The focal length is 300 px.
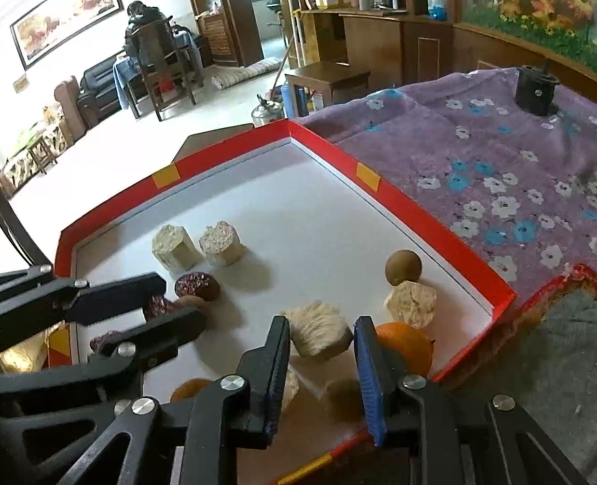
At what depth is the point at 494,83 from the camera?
34.9cm

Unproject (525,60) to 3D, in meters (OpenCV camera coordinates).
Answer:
(0.874, -0.734, 0.746)

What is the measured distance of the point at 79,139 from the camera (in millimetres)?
3106

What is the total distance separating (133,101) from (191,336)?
11.748ft

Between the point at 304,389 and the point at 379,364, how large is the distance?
0.068 meters

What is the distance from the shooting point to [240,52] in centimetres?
300.6

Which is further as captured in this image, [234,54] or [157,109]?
[234,54]

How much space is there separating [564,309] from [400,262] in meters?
0.117

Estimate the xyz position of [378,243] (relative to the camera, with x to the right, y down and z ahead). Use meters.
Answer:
(0.053, 0.001, 0.191)

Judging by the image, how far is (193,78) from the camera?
116.94 inches

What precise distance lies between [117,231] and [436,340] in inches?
10.83

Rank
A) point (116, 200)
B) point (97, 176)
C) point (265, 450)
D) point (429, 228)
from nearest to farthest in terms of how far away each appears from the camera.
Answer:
point (265, 450) → point (429, 228) → point (116, 200) → point (97, 176)

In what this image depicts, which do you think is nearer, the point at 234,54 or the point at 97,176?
the point at 97,176

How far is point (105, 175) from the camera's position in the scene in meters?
2.028

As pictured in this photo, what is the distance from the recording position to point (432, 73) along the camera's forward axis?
1162mm

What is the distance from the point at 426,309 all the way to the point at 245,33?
3796mm

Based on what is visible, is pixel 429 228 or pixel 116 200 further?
pixel 116 200

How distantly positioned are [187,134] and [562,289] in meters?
2.415

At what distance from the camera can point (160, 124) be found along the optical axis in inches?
96.64

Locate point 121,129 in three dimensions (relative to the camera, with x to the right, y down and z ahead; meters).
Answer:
(-1.991, -1.268, 2.727)

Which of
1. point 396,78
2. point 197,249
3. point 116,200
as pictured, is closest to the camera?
point 197,249

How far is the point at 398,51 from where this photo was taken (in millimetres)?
1138

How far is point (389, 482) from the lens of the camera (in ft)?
0.322
